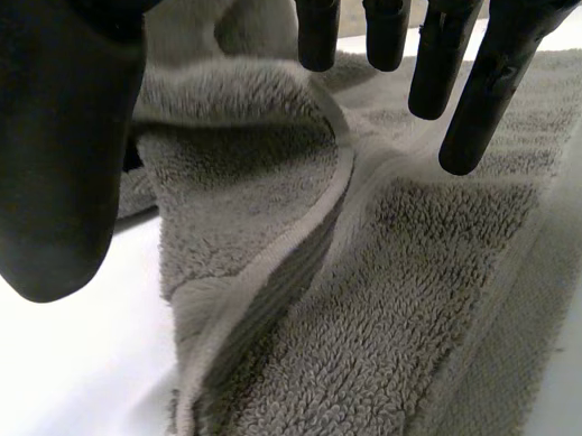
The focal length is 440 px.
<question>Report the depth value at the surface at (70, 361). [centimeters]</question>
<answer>23.3 cm</answer>
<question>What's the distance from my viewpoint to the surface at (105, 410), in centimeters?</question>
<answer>20.4 cm</answer>
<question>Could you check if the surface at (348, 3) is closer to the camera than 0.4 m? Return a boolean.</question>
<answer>False</answer>
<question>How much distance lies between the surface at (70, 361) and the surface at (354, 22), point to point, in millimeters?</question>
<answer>715 mm</answer>
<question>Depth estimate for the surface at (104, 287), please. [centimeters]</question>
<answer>27.2 cm</answer>
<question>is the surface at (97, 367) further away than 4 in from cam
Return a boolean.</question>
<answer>True</answer>
